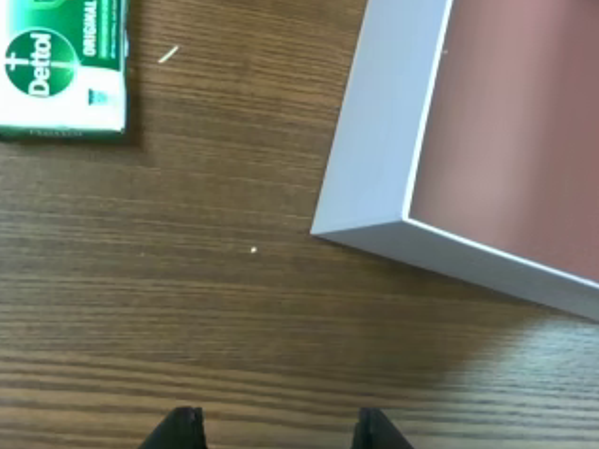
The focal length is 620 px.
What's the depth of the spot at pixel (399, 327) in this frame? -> 30.7 cm
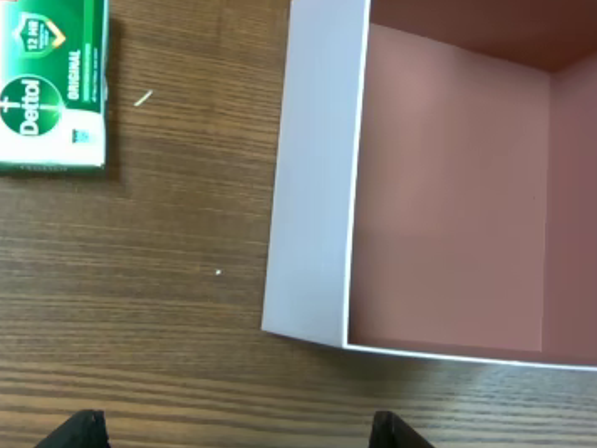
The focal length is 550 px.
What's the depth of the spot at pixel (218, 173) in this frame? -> 29.0 cm
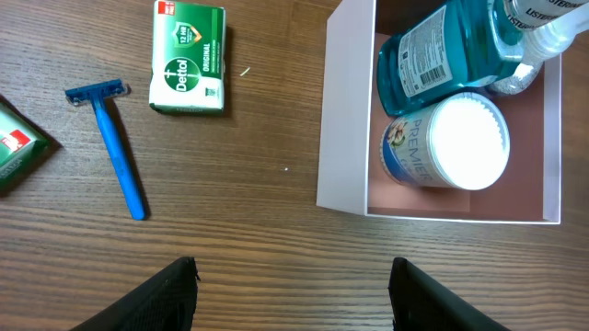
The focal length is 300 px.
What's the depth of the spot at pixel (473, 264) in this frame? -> 33.9 cm
